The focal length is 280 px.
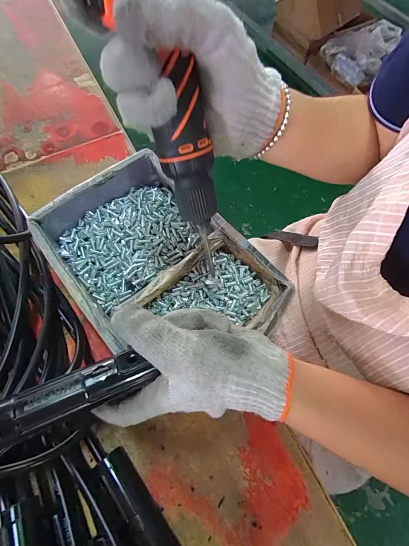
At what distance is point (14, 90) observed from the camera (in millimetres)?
496

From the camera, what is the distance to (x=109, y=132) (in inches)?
17.69

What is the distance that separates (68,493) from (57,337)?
0.14 metres

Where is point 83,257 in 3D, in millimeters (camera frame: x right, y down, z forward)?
(-142, -18, 330)

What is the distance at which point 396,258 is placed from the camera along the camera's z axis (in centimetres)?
20.1

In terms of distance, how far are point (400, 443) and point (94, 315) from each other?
26.5 centimetres

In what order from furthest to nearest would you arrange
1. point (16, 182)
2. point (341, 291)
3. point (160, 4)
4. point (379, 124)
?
point (16, 182), point (379, 124), point (341, 291), point (160, 4)

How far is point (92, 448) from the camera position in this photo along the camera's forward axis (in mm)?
258

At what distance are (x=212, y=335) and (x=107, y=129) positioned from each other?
40.3cm

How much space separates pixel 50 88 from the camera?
0.50 meters

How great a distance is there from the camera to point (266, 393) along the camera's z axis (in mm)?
195

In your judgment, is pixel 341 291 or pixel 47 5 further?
pixel 47 5

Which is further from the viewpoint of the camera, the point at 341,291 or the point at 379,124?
the point at 379,124

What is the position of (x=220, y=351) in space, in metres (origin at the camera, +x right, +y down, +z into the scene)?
(0.011, 0.053, 0.193)

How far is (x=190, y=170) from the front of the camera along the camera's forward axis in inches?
7.84

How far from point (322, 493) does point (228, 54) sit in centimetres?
36.0

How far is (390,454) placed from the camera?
197mm

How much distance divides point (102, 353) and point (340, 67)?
5.897ft

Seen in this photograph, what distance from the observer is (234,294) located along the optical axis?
12.14 inches

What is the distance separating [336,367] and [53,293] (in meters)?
0.34

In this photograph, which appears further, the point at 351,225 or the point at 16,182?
the point at 16,182

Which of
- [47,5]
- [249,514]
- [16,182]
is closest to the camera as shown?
[249,514]

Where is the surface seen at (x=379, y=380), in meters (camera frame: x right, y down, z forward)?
(0.152, 0.093, 0.244)
